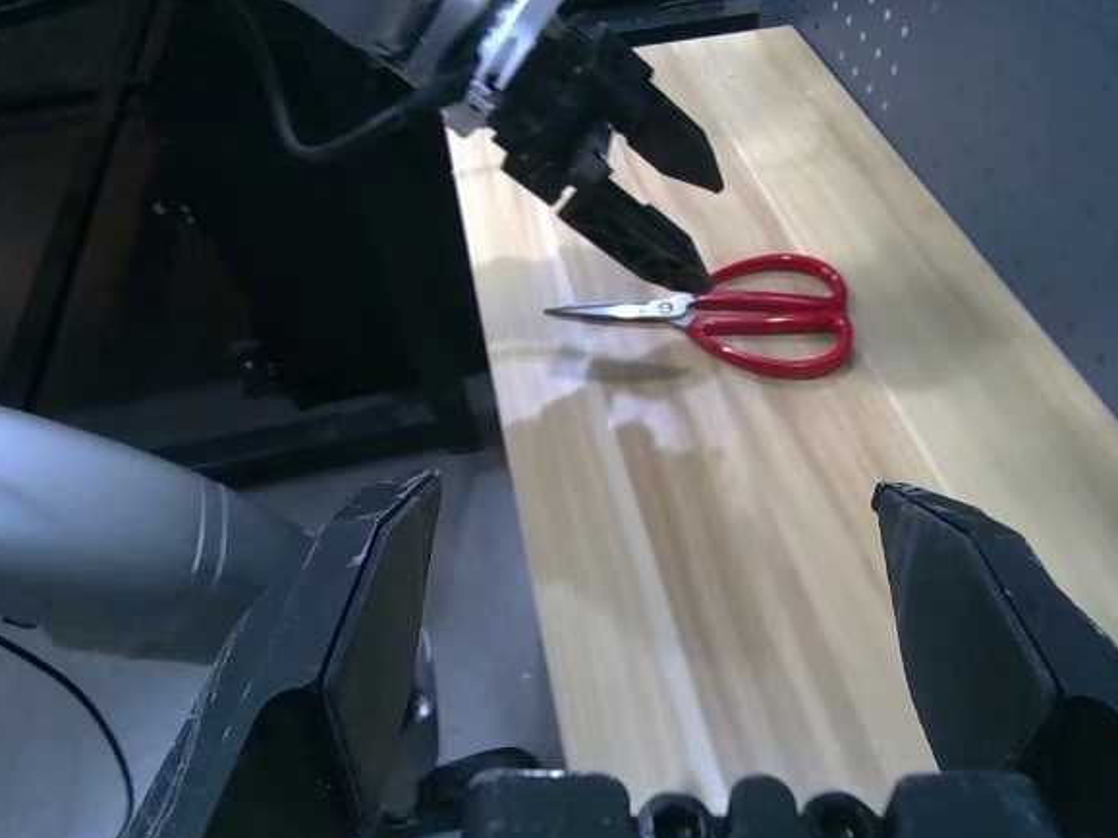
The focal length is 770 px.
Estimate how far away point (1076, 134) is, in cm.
36.4
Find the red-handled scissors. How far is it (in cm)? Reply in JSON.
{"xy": [734, 311], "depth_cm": 42.9}
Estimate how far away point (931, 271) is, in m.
0.45
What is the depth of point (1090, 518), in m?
0.34
